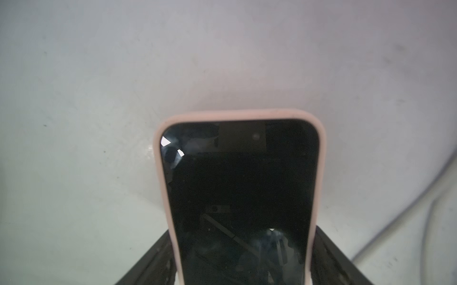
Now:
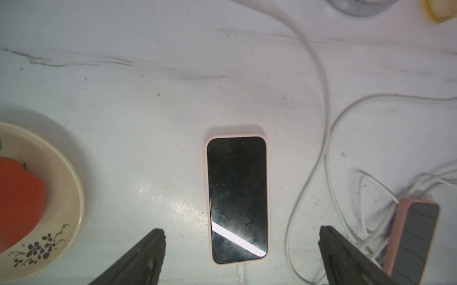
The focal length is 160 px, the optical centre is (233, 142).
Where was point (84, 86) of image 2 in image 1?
out of view
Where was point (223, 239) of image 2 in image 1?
out of view
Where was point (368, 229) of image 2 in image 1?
out of view
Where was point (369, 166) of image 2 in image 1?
out of view
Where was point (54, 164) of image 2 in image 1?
out of view
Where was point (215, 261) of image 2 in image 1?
out of view
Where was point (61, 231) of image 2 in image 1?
out of view
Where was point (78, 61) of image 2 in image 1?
out of view
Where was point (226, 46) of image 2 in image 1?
out of view
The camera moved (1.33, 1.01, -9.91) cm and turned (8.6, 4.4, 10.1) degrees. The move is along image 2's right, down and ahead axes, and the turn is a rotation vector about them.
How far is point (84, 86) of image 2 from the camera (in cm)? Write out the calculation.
Same point in image 1: out of view, so can't triangulate
Depth by eye ≈ 16.4 cm
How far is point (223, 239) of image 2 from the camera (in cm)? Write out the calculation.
Same point in image 1: out of view, so can't triangulate
Depth by eye ≈ 19.9 cm
